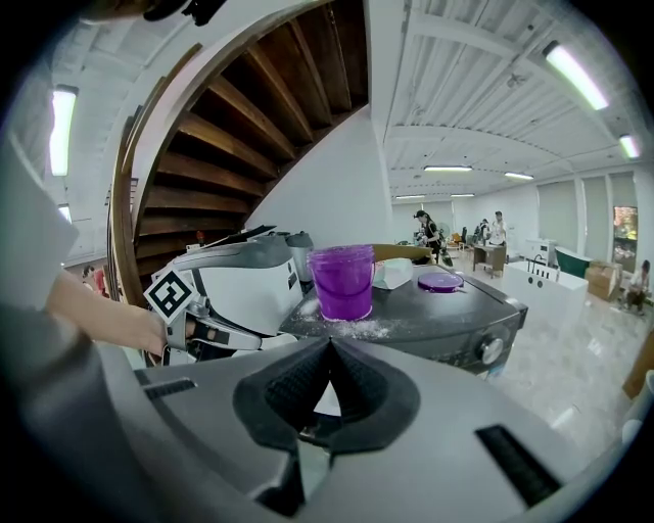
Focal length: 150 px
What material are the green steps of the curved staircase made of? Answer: The steps are brown, and appear wooden
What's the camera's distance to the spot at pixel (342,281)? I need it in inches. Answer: ~12.9 inches.
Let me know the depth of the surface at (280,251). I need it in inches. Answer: ~27.0 inches.
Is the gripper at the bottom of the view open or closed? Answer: Open
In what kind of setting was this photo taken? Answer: A large indoor workspace with a staircase
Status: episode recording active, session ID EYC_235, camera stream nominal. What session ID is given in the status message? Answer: EYC_235
